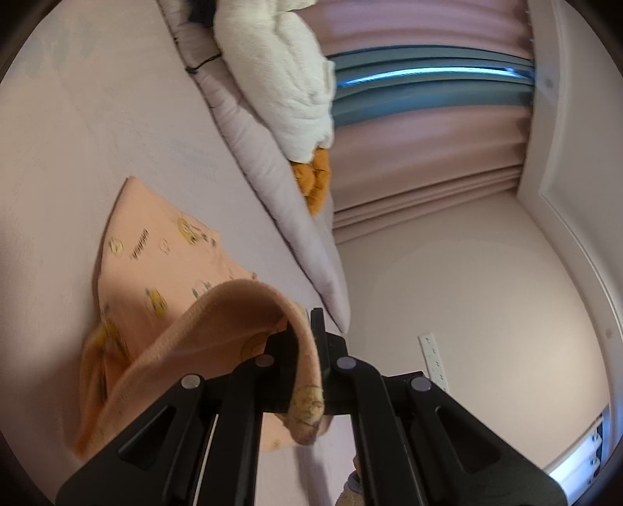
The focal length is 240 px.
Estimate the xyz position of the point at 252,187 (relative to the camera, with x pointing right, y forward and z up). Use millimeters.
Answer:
(-119, 477, 148)

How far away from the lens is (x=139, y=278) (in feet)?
0.470

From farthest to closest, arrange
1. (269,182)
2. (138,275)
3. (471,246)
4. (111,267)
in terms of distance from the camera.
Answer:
(471,246) > (269,182) > (138,275) > (111,267)

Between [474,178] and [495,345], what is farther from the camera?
[474,178]

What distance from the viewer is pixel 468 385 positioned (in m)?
0.957

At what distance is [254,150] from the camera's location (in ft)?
1.426

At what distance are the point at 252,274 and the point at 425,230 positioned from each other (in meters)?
1.445

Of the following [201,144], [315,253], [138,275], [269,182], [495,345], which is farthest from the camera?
[495,345]

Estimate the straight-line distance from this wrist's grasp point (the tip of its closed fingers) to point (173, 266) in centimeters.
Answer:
13.6

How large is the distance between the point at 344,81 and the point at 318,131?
0.655m

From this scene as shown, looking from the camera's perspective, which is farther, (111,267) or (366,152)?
(366,152)

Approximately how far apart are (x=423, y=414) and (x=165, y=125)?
0.337 metres

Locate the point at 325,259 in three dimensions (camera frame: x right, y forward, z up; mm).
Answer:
(47, 707, 0)

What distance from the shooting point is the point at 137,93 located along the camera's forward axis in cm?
16.6

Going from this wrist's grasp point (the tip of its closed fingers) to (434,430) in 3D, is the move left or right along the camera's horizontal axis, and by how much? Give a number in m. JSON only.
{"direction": "right", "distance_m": 0.034}

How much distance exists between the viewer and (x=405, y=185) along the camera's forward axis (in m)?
1.392

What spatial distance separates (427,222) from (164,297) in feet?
5.452

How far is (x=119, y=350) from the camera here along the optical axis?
10.5 cm

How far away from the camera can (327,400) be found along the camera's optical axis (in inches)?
2.66

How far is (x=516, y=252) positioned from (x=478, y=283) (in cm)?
42.8

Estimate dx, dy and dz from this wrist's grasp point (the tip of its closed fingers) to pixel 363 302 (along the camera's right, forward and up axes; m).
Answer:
(0.320, 1.251, -0.221)

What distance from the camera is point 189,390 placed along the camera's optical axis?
0.062 meters

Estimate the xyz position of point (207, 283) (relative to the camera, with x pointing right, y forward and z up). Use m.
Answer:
(-0.106, 0.235, -0.025)

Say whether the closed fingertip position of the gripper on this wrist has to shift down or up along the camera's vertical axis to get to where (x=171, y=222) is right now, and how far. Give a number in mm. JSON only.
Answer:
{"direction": "up", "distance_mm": 69}

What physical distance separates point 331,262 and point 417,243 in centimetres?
94.8

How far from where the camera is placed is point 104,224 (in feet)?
0.415

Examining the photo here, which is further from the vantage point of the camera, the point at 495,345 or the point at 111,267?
the point at 495,345
